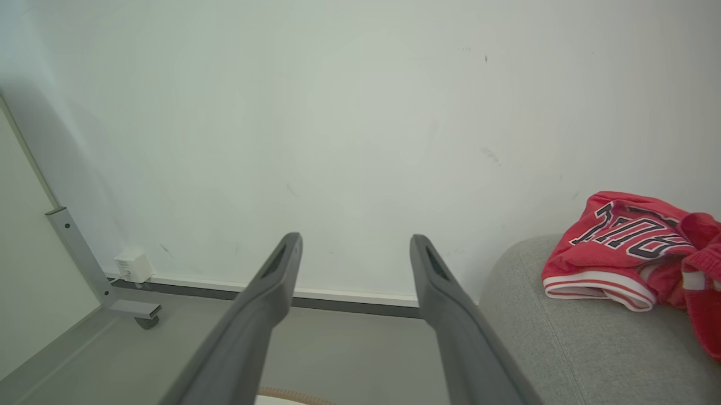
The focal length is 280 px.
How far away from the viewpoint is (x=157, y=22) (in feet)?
1.759

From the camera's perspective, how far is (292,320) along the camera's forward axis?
771mm

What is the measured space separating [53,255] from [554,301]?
3.501 ft

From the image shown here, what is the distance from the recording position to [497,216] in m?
0.561

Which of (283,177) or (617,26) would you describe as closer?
(617,26)

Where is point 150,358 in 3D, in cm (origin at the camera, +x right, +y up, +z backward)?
(-54.8, -35.3, -70.1)

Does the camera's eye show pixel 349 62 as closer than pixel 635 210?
No

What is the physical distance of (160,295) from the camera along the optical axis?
0.934 metres

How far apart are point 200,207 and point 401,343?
62.9 centimetres

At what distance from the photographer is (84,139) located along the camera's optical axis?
716 millimetres

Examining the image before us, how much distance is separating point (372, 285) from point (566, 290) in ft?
1.551

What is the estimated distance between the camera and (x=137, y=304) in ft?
2.550

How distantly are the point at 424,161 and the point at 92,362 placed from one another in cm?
99.6

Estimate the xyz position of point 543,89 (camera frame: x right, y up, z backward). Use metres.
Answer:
(0.308, 0.224, -0.444)

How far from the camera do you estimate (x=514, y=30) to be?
1.370ft

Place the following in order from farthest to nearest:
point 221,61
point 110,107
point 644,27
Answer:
point 110,107, point 221,61, point 644,27

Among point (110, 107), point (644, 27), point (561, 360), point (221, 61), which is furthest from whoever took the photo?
point (110, 107)

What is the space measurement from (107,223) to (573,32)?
124.8 centimetres

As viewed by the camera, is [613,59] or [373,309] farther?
[373,309]

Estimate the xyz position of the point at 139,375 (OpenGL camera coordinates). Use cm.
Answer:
(-54.2, -37.7, -65.7)

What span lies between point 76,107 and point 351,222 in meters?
0.771

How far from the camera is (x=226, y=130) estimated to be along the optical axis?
2.004ft

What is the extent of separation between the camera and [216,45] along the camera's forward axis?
53.2cm
